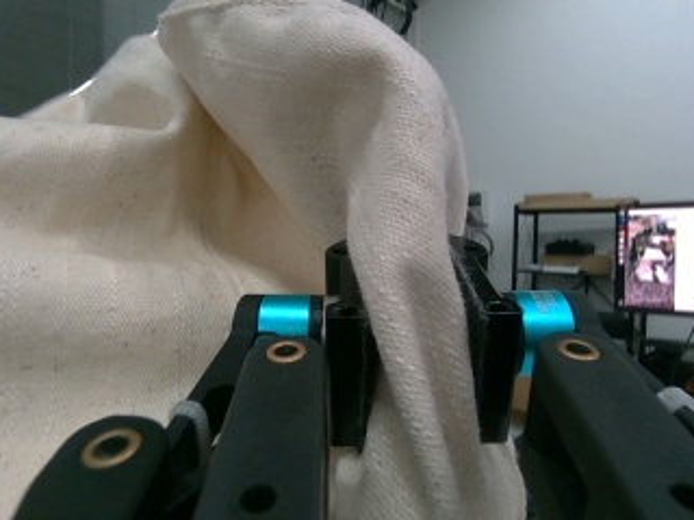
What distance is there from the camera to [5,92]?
2348mm

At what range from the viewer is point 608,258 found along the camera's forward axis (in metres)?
2.849

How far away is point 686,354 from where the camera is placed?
4.879ft

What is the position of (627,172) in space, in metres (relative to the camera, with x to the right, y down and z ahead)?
(1.694, -0.530, 2.802)

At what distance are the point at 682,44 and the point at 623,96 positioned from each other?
372 mm

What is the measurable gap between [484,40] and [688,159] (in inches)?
63.62

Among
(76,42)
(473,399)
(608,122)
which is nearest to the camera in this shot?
(473,399)

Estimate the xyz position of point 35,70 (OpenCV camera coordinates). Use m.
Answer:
(-1.606, -0.981, 2.435)

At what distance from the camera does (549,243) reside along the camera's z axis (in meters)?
3.164

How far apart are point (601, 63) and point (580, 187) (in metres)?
0.768

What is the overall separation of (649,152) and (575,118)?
19.72 inches

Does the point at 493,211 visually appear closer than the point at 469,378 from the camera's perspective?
No

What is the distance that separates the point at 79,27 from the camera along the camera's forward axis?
2577 mm

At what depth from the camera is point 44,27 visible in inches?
96.75

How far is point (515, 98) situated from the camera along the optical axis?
10.725 ft

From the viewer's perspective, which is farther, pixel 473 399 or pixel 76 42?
pixel 76 42

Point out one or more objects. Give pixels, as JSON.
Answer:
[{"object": "cloth bag", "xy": [404, 250]}]

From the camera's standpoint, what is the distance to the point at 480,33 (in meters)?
3.442
